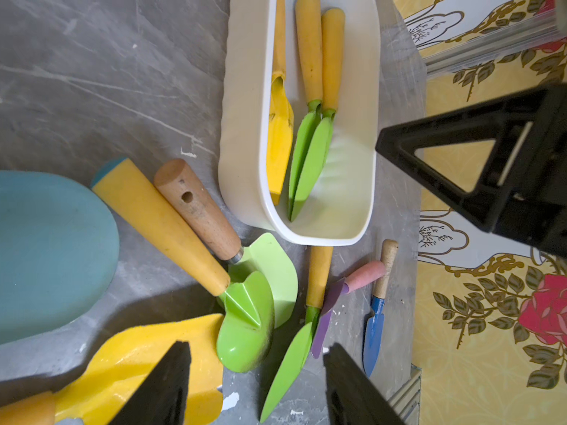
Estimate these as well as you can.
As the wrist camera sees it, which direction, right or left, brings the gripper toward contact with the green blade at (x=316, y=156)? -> right
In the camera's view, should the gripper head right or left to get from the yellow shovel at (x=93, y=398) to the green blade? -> right
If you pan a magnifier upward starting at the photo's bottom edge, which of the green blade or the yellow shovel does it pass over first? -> the yellow shovel
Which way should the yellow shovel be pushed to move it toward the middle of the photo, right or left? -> right
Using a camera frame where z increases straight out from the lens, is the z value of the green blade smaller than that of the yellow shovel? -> no
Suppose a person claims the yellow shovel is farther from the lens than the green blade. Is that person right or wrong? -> wrong
